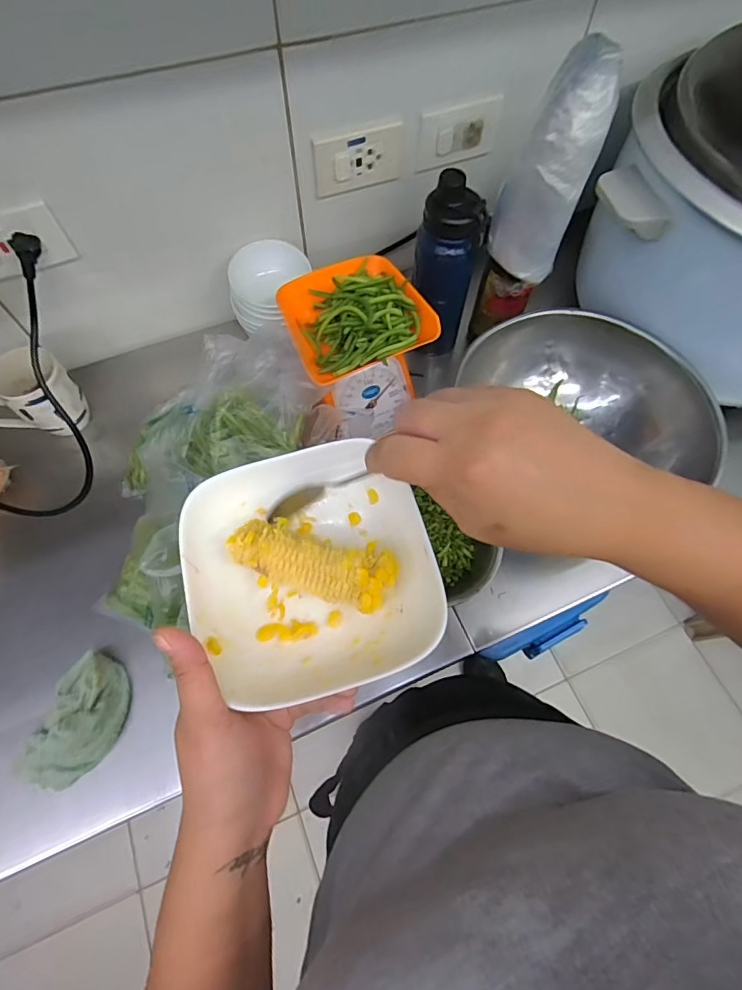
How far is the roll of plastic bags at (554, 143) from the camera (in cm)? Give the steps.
Endpoints: (606, 36), (507, 273)
Real size ≈ 28.8 cm
Size in the image = √((606 − 507)² + (273 − 36)²) = 257 px
Focal length ≈ 460 px
Distance = focal length × real size / size in the image = 460 × 28.8 / 257 = 51.5 cm
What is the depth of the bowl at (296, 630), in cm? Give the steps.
Endpoints: (186, 612), (428, 536)
Real size ≈ 16.5 cm
Size in the image = √((428 − 186)² + (612 − 536)²) = 254 px
Distance = focal length × real size / size in the image = 460 × 16.5 / 254 = 29.9 cm
